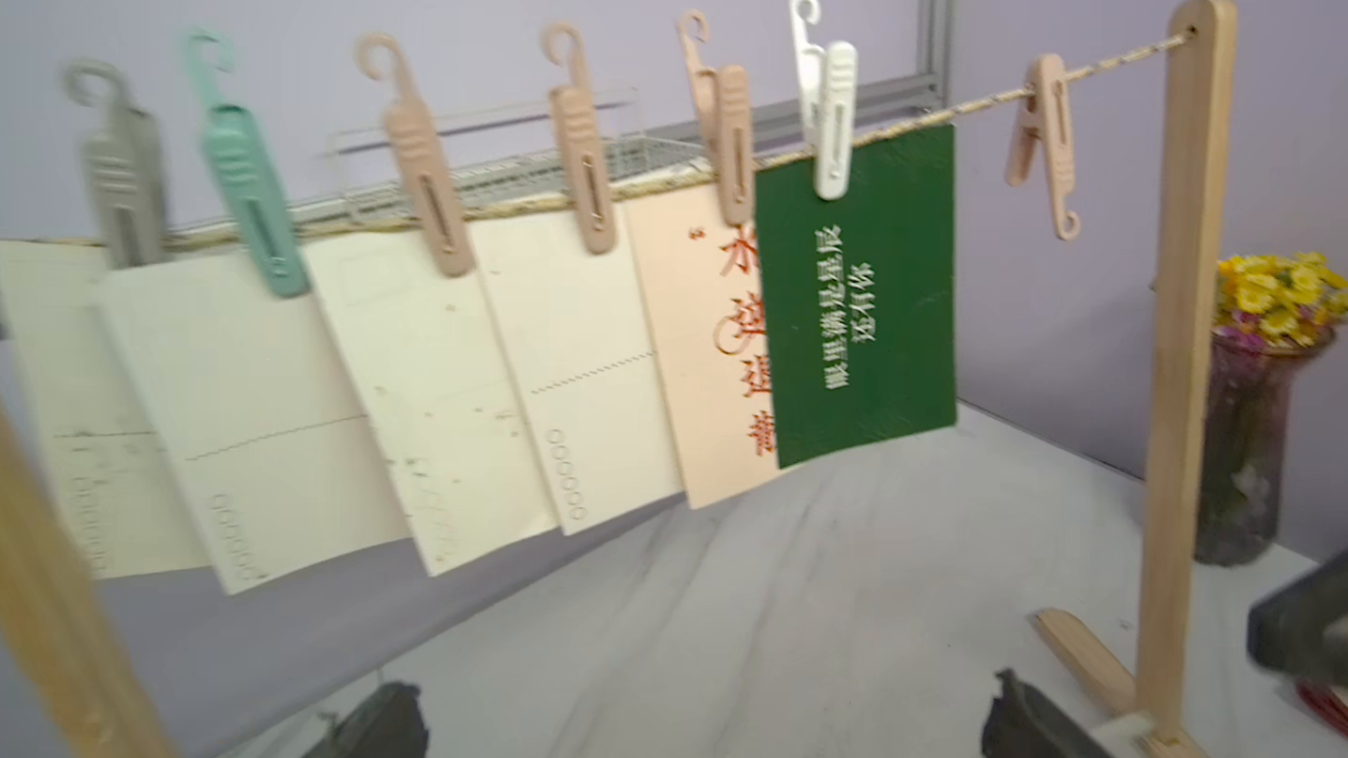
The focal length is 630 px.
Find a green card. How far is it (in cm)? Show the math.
Pixel: (857, 257)
Opposite edges: (853, 151), (877, 440)
Size in the image = √((877 − 853)² + (440 − 151)²) = 290 px
Real size ≈ 13.1 cm
Depth = focal length × real size ÷ size in the image = 630 × 13.1 ÷ 290 = 28.5 cm
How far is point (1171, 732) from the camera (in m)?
0.453
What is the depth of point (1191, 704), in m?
0.485
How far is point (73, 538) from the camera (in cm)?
22.7
